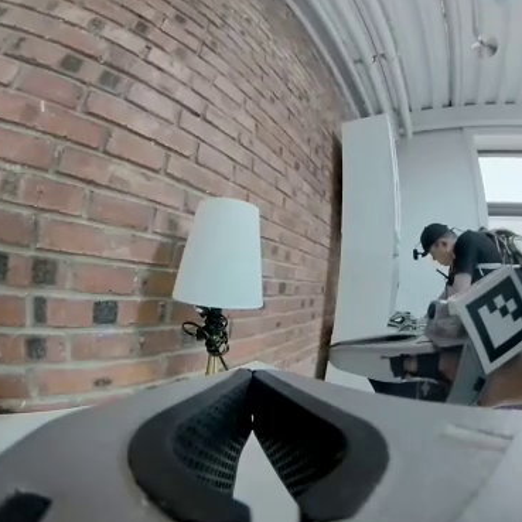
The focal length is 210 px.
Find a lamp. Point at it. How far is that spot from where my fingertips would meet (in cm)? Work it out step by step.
Where the fingertips would meet: at (267, 365), depth ≈ 11.0 cm
Lamp: at (219, 256), depth ≈ 32.2 cm
Forward = object depth - fingertip depth = 32.2 - 11.0 = 21.2 cm
Right of the fingertips ≈ -5.7 cm
Down from the fingertips ≈ -7.0 cm
Straight-line distance = √(forward² + right² + down²) = √(21.2² + (-5.7)² + (-7.0)²) = 23.0 cm
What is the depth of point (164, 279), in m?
0.404
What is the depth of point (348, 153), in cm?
102.8
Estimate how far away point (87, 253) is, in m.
0.292
